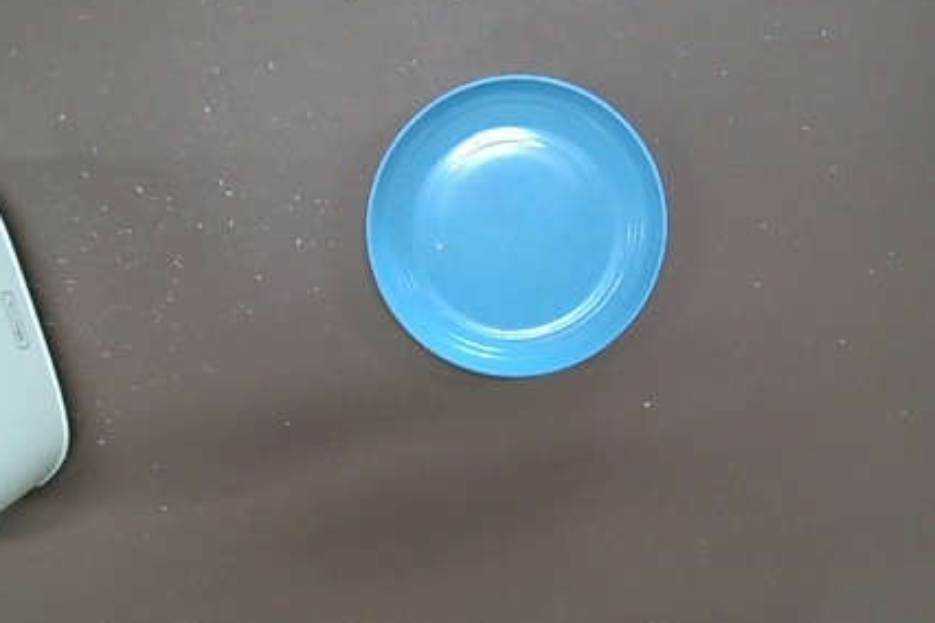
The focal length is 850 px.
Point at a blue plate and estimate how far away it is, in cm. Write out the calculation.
Location: (519, 202)
Edges: (409, 332), (624, 118)
Apparent size = √((624 − 409)² + (332 − 118)²) = 303 px
True size ≈ 19.8 cm
Depth = focal length × true size ÷ apparent size = 850 × 19.8 ÷ 303 = 55.5 cm
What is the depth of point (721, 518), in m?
0.626
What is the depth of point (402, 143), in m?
0.550
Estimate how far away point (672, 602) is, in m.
0.636
